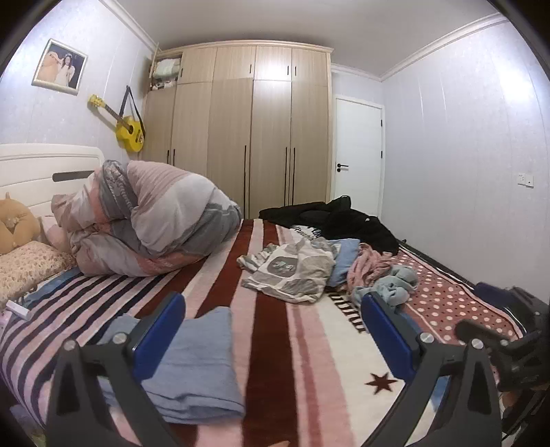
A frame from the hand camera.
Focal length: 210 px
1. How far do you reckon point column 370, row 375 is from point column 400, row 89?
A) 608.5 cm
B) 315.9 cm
B
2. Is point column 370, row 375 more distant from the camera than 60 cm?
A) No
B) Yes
A
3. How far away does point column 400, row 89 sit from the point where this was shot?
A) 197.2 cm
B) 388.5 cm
A
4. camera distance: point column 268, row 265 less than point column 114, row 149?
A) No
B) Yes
B
